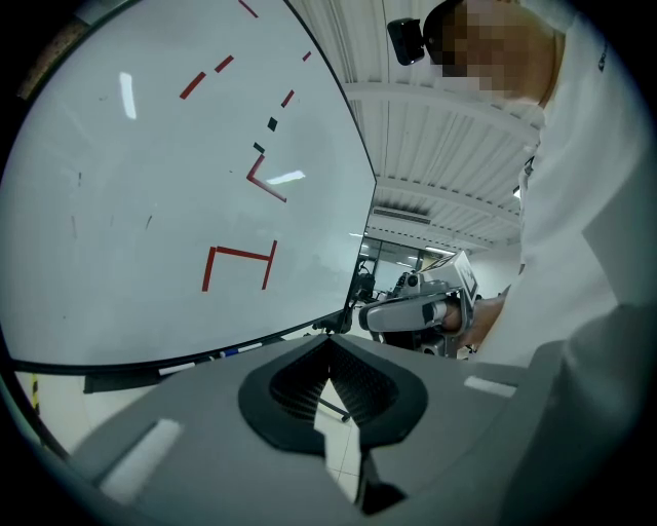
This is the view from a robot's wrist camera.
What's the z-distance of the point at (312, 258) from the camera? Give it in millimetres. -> It's roughly 515 millimetres from the lens.
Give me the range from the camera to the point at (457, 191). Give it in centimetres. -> I'd say 216.7 centimetres.
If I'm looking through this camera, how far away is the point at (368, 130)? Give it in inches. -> Depth: 66.1 inches.
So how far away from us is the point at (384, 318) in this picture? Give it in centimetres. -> That's 14.0 centimetres.
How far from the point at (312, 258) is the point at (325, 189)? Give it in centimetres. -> That's roughly 23.6 centimetres.
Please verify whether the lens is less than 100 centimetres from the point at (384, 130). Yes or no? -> No.
